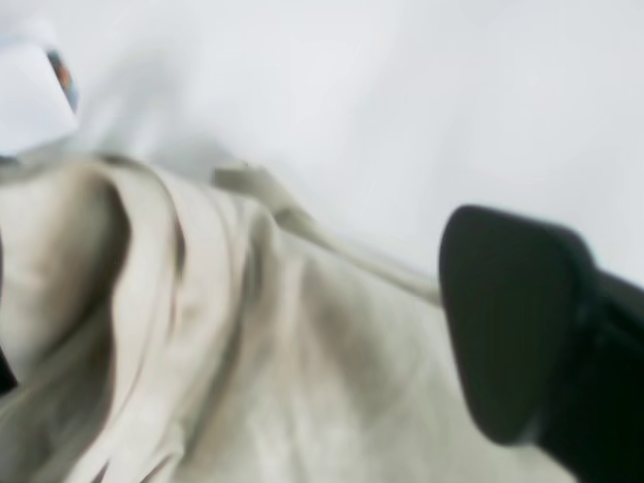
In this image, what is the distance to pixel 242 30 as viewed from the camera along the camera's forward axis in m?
0.32

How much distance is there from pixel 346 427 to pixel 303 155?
0.14 meters

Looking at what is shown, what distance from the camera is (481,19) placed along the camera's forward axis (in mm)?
332

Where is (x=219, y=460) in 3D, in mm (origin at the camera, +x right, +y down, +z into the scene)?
(-45, 97, 241)

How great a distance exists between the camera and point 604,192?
30.2 cm

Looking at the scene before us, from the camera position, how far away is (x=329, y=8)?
330 mm

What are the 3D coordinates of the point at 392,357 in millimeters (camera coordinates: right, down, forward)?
(30, 53, 263)

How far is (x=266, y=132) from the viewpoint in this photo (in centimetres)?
30.3

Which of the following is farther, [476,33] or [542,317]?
[476,33]

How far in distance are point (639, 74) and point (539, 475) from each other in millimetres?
206

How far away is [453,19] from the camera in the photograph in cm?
33.1

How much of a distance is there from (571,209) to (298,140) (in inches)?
5.33

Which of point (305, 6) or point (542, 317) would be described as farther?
point (305, 6)

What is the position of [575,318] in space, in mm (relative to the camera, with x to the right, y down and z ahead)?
(28, 9, 71)

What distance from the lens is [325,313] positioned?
265mm

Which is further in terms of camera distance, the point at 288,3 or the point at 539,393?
the point at 288,3

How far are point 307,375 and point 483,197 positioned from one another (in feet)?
0.41

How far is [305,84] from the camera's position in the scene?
31.4 cm

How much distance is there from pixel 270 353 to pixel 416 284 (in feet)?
0.25

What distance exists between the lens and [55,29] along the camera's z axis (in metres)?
0.32

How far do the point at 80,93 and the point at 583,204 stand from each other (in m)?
0.27
